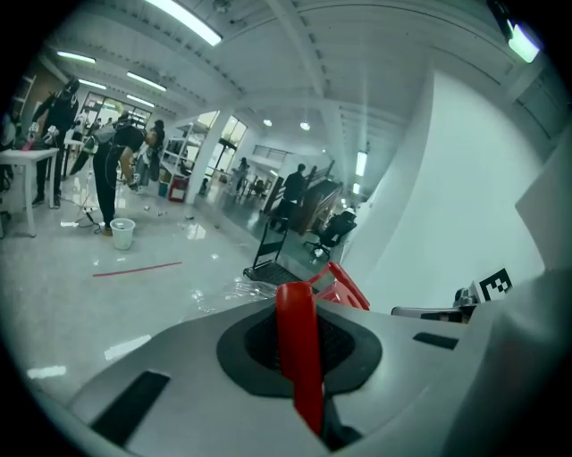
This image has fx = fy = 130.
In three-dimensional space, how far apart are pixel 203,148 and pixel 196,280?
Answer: As the crow flies, pixel 203,148 to pixel 196,280 is 9.6 ft.
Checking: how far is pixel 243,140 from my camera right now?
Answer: The depth of pixel 243,140 is 16.4 ft.
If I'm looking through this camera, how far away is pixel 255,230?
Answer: The picture puts pixel 255,230 at a depth of 8.0 ft.
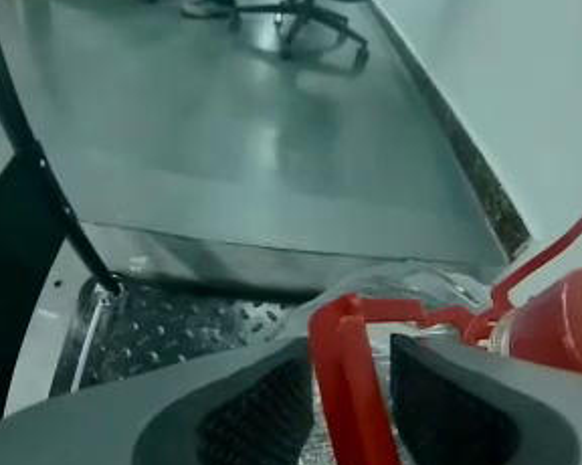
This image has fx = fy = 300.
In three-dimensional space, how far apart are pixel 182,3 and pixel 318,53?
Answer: As the crow flies, pixel 182,3 to pixel 318,53 is 2.9 ft.
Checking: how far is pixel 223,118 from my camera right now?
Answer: The depth of pixel 223,118 is 2.6 ft.
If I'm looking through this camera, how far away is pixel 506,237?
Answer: The picture puts pixel 506,237 at a depth of 2.0 ft.
